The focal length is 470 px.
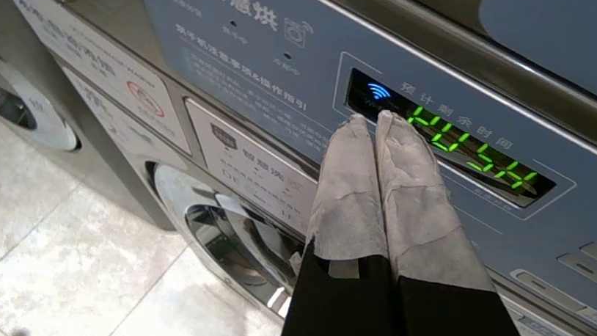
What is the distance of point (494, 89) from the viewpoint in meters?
0.12

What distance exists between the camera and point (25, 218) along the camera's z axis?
1.24m

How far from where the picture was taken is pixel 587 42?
0.09m

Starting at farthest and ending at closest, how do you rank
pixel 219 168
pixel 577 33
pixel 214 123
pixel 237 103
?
pixel 219 168 > pixel 214 123 > pixel 237 103 > pixel 577 33

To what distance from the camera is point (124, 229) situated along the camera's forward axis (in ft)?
4.02

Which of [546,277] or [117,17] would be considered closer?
[546,277]

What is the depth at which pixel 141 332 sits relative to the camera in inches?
44.66

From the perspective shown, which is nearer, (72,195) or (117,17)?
(117,17)

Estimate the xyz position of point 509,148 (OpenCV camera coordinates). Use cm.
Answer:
(6.1, -0.6, 13.3)

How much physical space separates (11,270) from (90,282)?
0.623 ft

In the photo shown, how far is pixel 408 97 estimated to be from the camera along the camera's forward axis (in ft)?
0.46

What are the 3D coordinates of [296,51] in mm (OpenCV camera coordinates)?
(0, -38, 156)

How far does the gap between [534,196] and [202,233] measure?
1.920 ft

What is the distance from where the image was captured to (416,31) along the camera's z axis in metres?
0.12

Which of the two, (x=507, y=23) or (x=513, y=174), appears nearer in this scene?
(x=507, y=23)

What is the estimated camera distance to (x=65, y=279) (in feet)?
3.86

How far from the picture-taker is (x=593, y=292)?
174mm

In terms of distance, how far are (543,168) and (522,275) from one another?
8.5 cm

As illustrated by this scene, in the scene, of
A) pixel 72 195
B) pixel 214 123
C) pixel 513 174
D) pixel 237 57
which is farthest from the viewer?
pixel 72 195

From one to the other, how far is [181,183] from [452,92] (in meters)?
0.42

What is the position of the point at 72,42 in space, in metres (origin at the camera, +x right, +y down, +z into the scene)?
(-0.153, -0.085, 0.332)

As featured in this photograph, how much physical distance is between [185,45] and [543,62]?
148mm

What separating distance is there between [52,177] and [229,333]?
2.005 ft
